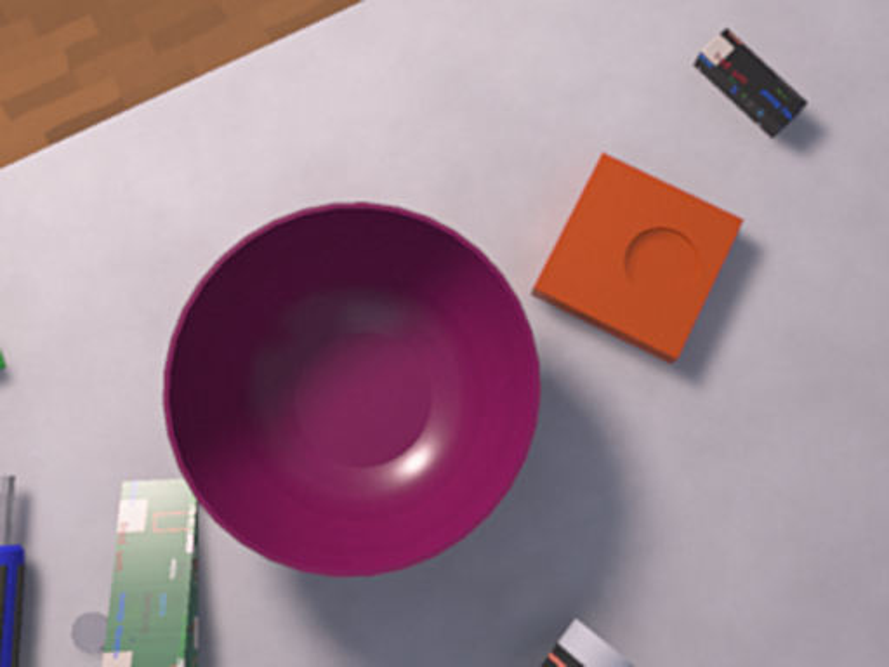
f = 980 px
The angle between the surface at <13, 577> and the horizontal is 54°.
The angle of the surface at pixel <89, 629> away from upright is 90°.
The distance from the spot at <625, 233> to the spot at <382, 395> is 16.4 cm.
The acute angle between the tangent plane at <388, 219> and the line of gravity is 15°.
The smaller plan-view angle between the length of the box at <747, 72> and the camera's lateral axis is 47°.
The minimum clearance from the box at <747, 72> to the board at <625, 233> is 5.9 cm.
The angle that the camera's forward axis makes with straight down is 11°.
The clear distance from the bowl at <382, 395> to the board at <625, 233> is 3.7 cm.
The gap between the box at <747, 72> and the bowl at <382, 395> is 19.3 cm.
